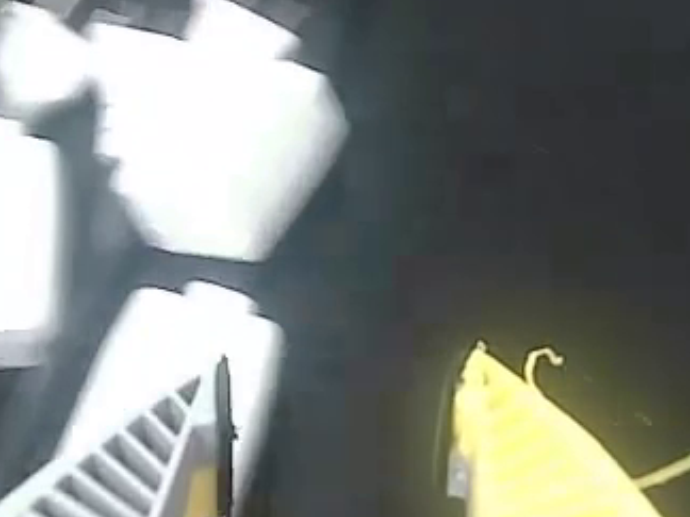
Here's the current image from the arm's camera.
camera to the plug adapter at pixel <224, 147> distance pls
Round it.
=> about 21 cm
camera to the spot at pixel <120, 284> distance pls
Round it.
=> about 21 cm
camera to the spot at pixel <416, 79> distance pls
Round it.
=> about 27 cm
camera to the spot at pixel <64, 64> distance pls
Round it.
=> about 24 cm
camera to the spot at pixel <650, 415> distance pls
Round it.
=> about 22 cm
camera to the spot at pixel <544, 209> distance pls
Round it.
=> about 25 cm
